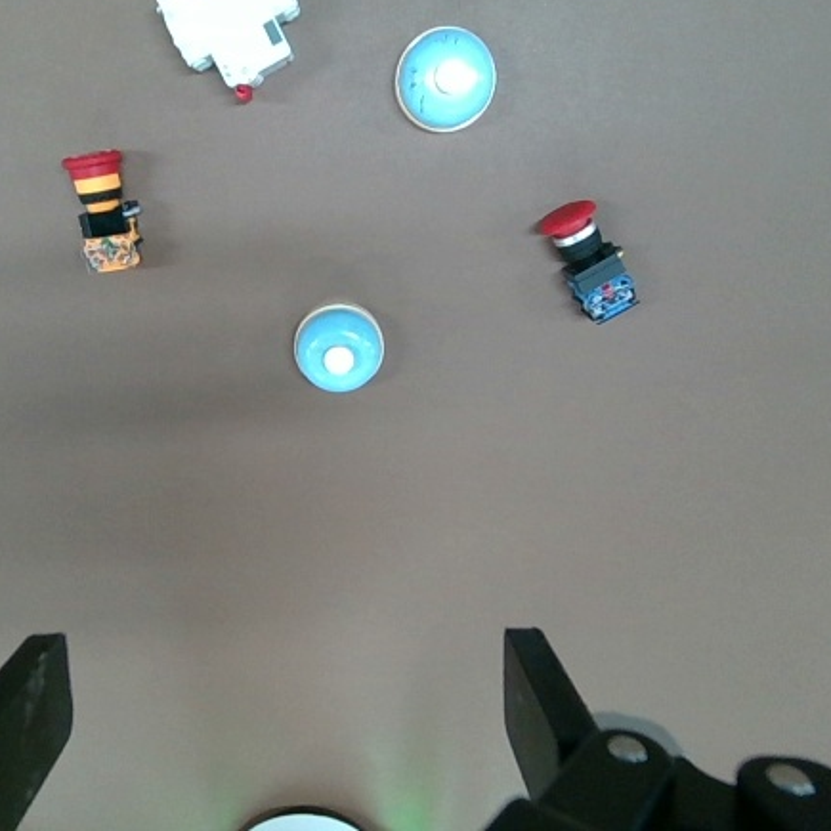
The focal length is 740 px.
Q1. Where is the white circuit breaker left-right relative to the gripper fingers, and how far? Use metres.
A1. left 0.052

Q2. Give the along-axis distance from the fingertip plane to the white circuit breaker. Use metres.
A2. 0.310

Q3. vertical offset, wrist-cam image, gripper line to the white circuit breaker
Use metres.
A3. up 0.241

